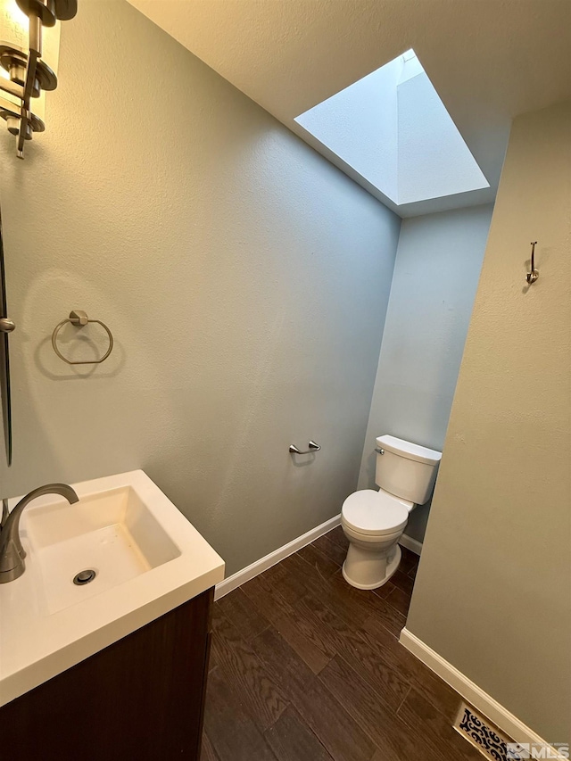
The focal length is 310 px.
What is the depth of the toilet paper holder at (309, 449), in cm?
194.7
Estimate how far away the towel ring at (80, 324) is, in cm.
96.8
